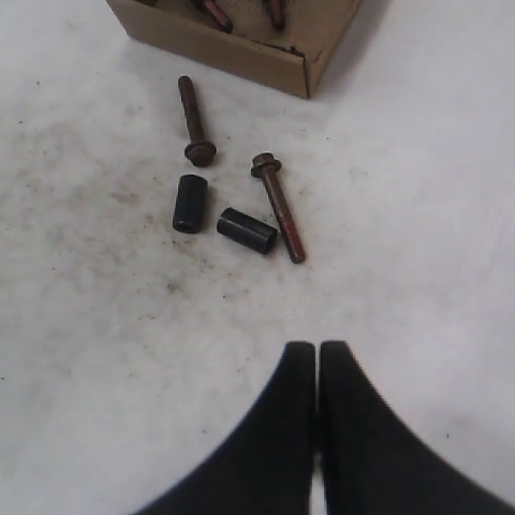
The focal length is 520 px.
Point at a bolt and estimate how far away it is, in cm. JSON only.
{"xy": [266, 166], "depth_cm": 33.9}
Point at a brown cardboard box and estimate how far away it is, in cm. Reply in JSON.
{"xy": [288, 61], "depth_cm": 33.9}
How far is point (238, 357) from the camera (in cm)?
30.5
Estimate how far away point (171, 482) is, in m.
0.28
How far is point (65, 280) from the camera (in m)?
0.33
